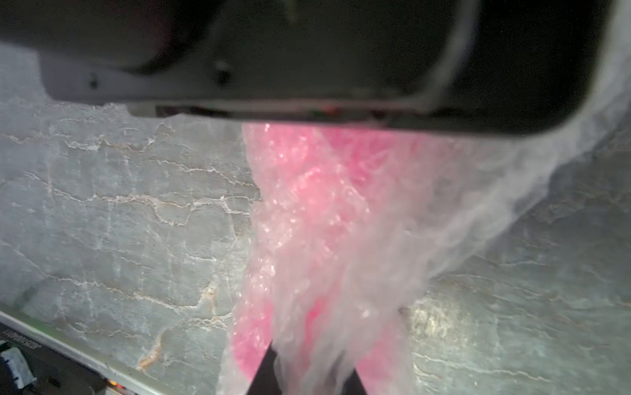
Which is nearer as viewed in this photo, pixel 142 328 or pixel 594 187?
pixel 594 187

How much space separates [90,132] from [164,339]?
16.0cm

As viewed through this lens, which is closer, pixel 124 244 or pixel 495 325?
pixel 495 325

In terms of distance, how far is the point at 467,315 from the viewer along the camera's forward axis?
5.82 inches

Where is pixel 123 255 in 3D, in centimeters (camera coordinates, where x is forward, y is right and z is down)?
(19.6, -15.0, 4.2)

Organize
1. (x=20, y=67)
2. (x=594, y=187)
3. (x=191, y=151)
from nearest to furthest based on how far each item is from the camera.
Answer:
(x=594, y=187) < (x=191, y=151) < (x=20, y=67)

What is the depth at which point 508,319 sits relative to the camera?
14.4cm

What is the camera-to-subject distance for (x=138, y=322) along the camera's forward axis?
0.197 m

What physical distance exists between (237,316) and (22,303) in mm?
220

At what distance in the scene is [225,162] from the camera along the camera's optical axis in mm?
173

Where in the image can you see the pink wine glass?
(312,188)

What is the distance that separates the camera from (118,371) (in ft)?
0.670

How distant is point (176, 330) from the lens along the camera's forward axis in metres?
0.189

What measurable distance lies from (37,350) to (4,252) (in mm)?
89

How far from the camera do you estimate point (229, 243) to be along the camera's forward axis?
0.176 m

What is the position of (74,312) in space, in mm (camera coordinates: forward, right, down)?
(210, -205, 91)

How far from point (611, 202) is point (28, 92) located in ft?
1.300

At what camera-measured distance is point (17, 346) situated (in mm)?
217
